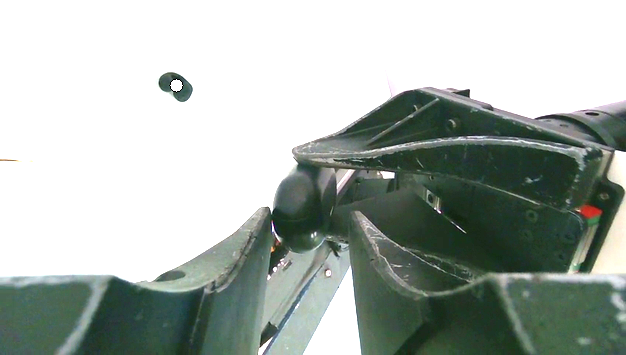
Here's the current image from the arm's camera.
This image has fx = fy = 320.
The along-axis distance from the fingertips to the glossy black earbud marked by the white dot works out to 14.4 cm.
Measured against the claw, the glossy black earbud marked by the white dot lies left.
